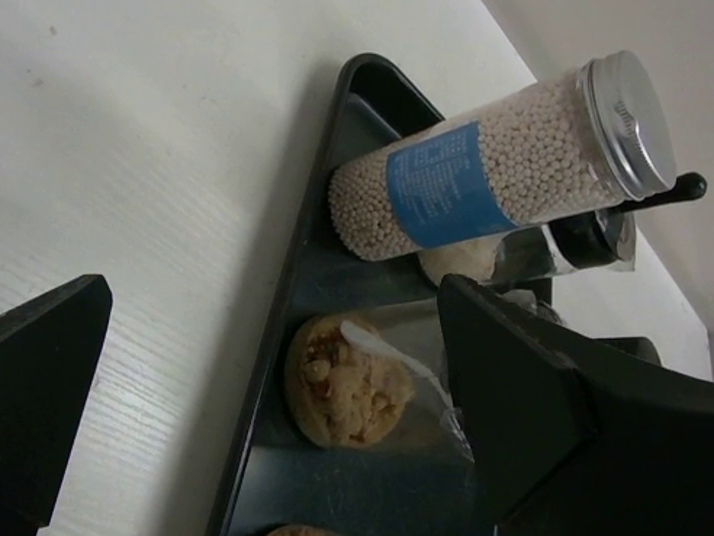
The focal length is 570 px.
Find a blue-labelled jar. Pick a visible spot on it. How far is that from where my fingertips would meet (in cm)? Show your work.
Where the fingertips would meet: at (271, 287), depth ≈ 14.9 cm
Blue-labelled jar: at (489, 166), depth ≈ 23.8 cm
Ahead = object depth - fingertip depth = 23.8 - 14.9 = 8.9 cm
Right of the fingertips ≈ 8.9 cm
Down from the fingertips ≈ -4.1 cm
Total distance = √(ahead² + right² + down²) = √(8.9² + 8.9² + (-4.1)²) = 13.2 cm
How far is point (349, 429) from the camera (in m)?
0.23
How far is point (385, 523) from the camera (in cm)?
28.1
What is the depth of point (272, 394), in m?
0.25
